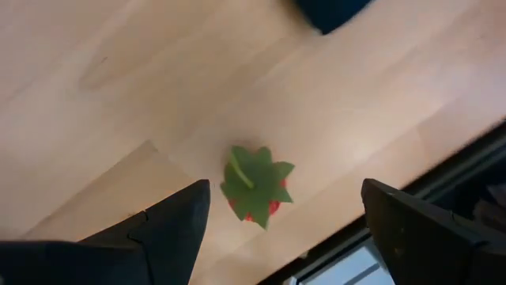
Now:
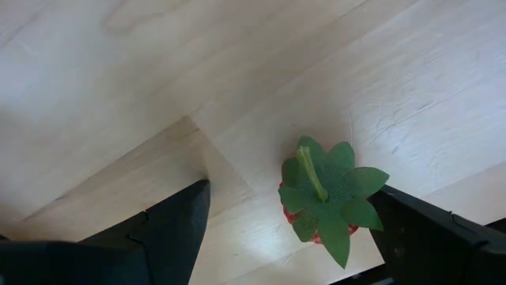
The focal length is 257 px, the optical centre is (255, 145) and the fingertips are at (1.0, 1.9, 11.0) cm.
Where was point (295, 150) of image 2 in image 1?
[230, 156]
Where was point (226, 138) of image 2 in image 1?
[179, 153]
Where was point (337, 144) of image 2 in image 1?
[259, 148]
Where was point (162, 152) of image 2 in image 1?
[132, 168]
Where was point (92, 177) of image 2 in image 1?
[79, 193]
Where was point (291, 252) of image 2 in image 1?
[245, 240]
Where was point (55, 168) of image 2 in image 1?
[48, 188]
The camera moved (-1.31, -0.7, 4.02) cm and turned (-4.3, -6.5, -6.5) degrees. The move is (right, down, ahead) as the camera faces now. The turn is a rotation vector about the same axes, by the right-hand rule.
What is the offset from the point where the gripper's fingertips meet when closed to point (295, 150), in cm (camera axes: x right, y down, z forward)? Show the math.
Match in image 1: (230, 156)
Lens distortion: small
With the camera's turn undone = (230, 156) rotated by (4.3, 6.5, 6.5) degrees = (259, 135)
Shift in x = 259 - 295 = -36 px
Pixels from centre = 259 - 255 = 4 px
Depth = (focal length * move right - pixels from centre * move ahead) / shift = (257 * (-1.31) - 4 * 4.02) / (-36) = (-336.67 - 16.08) / (-36) = -352.75 / (-36) = 9.8 cm
Right of the camera = (x - centre x) * depth / focal length = (295 - 255) * 9.8 / 257 = 1.5 cm
Down from the camera = (y - centre y) * depth / focal length = (150 - 145) * 9.8 / 257 = 0.2 cm
From the fingertips = (right, down, depth) - fingertips = (1.5, 0.2, 9.8) - (1.0, 1.9, 11.0) = (0.5, -1.7, -1.2) cm
Would closing now pinch that exact spot? no
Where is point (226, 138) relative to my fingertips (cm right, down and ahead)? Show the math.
Match in image 1: (179, 153)
Lens distortion: small
With the camera's turn undone = (179, 153) rotated by (4.3, 6.5, 6.5) degrees = (210, 127)
Shift in x = 210 - 226 = -16 px
Pixels from centre = 210 - 255 = -45 px
Depth = (focal length * move right - pixels from centre * move ahead) / shift = (257 * (-1.31) - (-45) * 4.02) / (-16) = (-336.67 - (-180.9)) / (-16) = -155.77 / (-16) = 9.7 cm
Right of the camera = (x - centre x) * depth / focal length = (226 - 255) * 9.7 / 257 = -1.1 cm
Down from the camera = (y - centre y) * depth / focal length = (138 - 145) * 9.7 / 257 = -0.3 cm
From the fingertips = (right, down, depth) - fingertips = (-1.1, -0.3, 9.7) - (1.0, 1.9, 11.0) = (-2.1, -2.2, -1.3) cm
Would closing now pinch that exact spot? no
